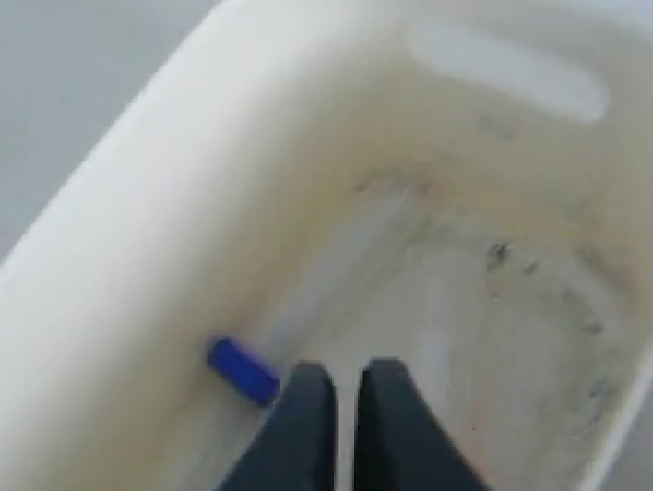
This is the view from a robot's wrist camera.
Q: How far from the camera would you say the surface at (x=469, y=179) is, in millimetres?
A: about 386 millimetres
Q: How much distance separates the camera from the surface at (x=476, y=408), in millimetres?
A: about 358 millimetres
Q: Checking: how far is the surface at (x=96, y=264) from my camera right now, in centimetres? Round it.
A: about 31 centimetres
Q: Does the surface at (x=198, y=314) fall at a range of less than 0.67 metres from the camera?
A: yes
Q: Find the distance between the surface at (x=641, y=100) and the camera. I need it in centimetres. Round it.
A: about 30 centimetres
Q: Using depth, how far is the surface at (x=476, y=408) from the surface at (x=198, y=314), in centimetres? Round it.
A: about 12 centimetres
